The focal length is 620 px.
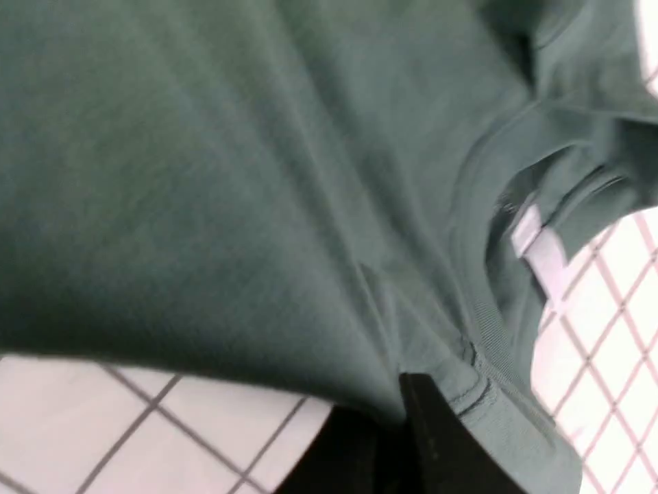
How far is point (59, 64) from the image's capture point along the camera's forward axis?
173mm

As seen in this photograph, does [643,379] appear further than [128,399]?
Yes

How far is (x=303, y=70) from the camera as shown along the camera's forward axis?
0.712 feet

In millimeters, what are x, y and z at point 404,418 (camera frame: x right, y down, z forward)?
(12, 27, 95)

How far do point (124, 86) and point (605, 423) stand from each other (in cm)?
32.4

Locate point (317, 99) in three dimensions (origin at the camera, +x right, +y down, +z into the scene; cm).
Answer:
(-0.4, -5.2, 22.2)

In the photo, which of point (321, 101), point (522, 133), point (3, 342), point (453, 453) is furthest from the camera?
point (522, 133)

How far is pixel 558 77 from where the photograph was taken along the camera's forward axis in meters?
0.290

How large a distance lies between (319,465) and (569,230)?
26.0 cm

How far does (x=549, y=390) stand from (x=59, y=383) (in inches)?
9.54

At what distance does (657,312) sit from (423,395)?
337mm

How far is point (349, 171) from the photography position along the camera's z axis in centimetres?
23.3

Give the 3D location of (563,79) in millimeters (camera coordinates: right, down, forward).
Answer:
(111, -80, 292)

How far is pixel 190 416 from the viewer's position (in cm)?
21.0

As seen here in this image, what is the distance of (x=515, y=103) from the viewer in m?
0.279

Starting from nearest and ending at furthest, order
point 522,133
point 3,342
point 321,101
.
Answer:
point 3,342 < point 321,101 < point 522,133

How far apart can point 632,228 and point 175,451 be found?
279 millimetres

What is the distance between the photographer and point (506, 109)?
277 millimetres

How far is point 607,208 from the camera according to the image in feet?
1.047

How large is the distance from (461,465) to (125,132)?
14.0 centimetres

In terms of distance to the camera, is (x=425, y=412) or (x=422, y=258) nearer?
(x=425, y=412)

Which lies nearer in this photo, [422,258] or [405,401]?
[405,401]

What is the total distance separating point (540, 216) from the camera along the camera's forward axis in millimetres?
297
